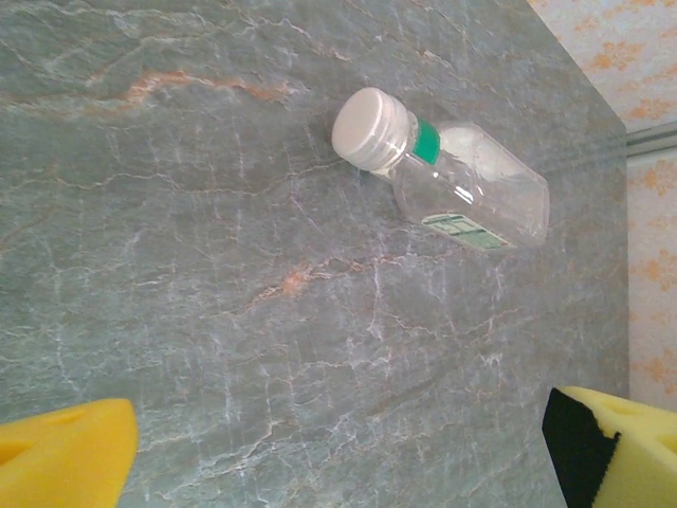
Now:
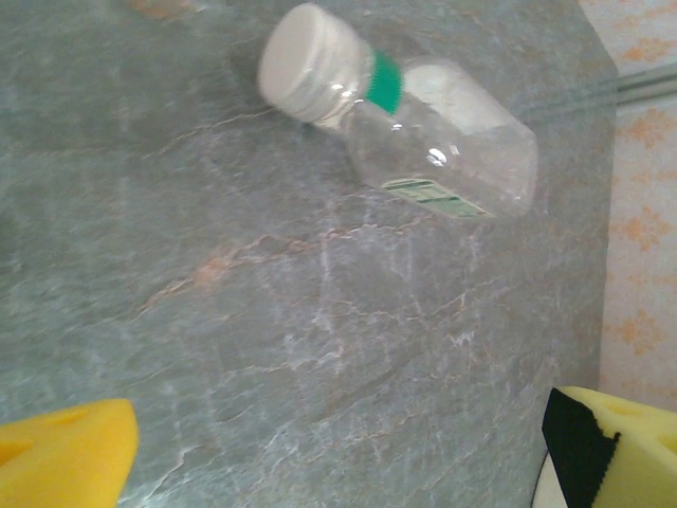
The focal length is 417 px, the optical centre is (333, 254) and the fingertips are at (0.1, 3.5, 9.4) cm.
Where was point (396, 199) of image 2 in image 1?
[432, 233]
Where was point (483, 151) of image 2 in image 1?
[504, 194]
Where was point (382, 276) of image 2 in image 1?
[422, 297]
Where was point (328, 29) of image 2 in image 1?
[385, 104]
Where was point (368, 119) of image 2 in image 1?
[413, 168]
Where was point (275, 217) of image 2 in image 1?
[340, 243]
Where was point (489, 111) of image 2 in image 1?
[507, 162]
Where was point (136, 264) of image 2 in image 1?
[245, 272]
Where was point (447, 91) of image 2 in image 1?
[473, 147]
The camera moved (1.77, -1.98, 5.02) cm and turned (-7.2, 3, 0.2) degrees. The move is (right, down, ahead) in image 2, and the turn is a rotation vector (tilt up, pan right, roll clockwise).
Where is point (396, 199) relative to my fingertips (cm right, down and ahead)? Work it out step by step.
Match in image 1: (432, 233)
Lens distortion: small
With the camera's turn undone = (432, 233) rotated by (7.2, -3, -0.2) degrees = (410, 180)
Disparity in y = 180 − 199 = -19 px
Pixels from centre = 180 − 254 = -74 px
Depth = (focal length × move down − pixels from centre × move ahead) ÷ disparity = (417 × (-1.98) − (-74) × 5.02) ÷ (-19) = (-825.66 − (-371.48)) ÷ (-19) = -454.18 ÷ (-19) = 23.9 cm
Right of the camera = (x − centre x) × depth ÷ focal length = (396 − 333) × 23.9 ÷ 417 = 3.6 cm
Down from the camera = (y − centre y) × depth ÷ focal length = (199 − 254) × 23.9 ÷ 417 = -3.2 cm
Offset = (right, down, depth) − fingertips = (3.6, -3.2, 23.9) − (0.1, 3.5, 9.4) = (3.5, -6.7, 14.5) cm
Is that point where the fingertips would close? no
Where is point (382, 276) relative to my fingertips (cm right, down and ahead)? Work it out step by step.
Match in image 1: (422, 297)
Lens distortion: small
With the camera's turn undone = (422, 297) rotated by (7.2, -3, -0.2) degrees = (399, 244)
Disparity in y = 244 − 276 = -32 px
Pixels from centre = 244 − 254 = -10 px
Depth = (focal length × move down − pixels from centre × move ahead) ÷ disparity = (417 × (-1.98) − (-10) × 5.02) ÷ (-32) = (-825.66 − (-50.2)) ÷ (-32) = -775.46 ÷ (-32) = 24.2 cm
Right of the camera = (x − centre x) × depth ÷ focal length = (382 − 333) × 24.2 ÷ 417 = 2.8 cm
Down from the camera = (y − centre y) × depth ÷ focal length = (276 − 254) × 24.2 ÷ 417 = 1.3 cm
Offset = (right, down, depth) − fingertips = (2.8, 1.3, 24.2) − (0.1, 3.5, 9.4) = (2.7, -2.2, 14.8) cm
Is that point where the fingertips would close? no
